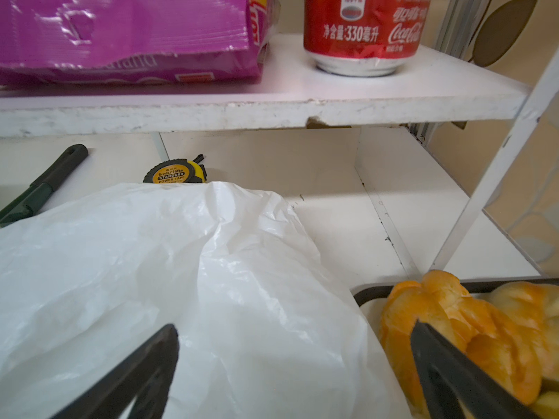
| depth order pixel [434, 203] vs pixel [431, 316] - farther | pixel [434, 203] |
